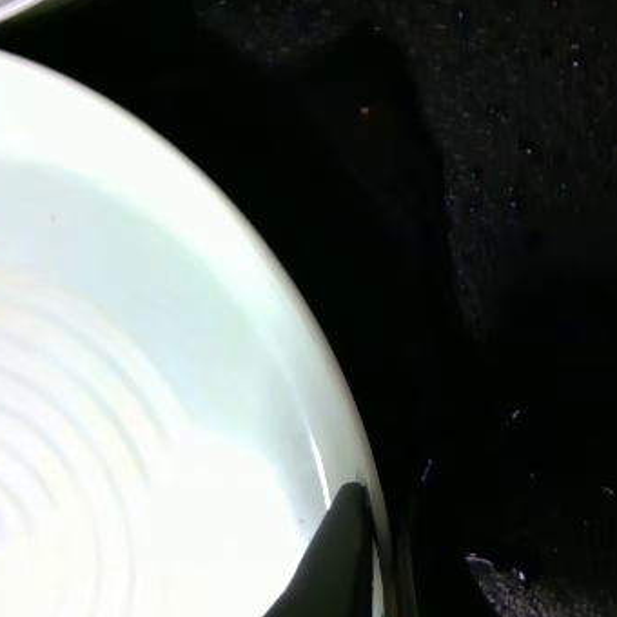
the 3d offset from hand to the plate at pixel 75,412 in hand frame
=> left: 0.054 m, up: 0.012 m, forward: 0.017 m
